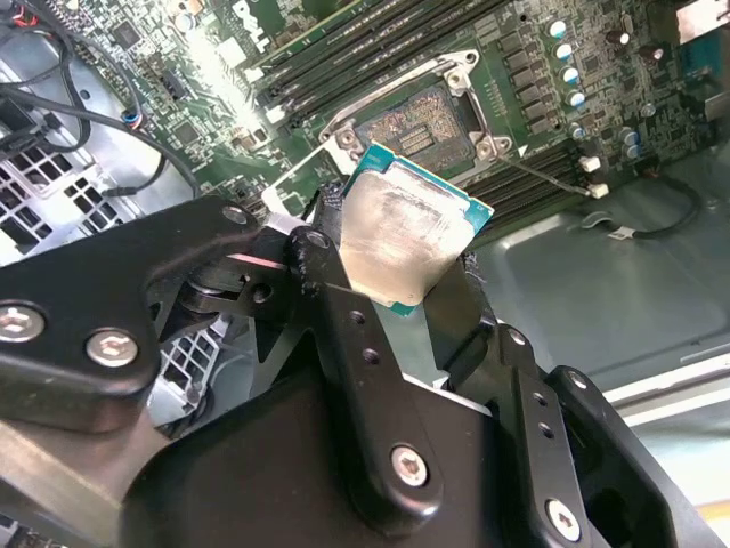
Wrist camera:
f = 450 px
**From this vantage point, how far off is the spot at column 346, row 159? Give it in cm.**
27.5

**In three-dimensional space, how far apart are the spot at column 307, row 162 and the spot at column 169, row 183? Give it in cm.**
10.1

**From this vantage point, how far off is the spot at column 169, row 183? Give it in cm.**
31.0

**what is distance between the spot at column 508, row 177 and the spot at column 642, row 338
Give it in cm.**
12.4

**Say how far the spot at column 346, row 159 is from the spot at column 134, row 188. Give it in cm.**
14.8

**i need the depth for the spot at column 307, row 162
Give it in cm.**
28.7

**what depth is the spot at column 134, row 188 at
Give it in cm.**
30.4

**From this vantage point, how far off is the spot at column 508, row 177? Give it in cm.**
28.6

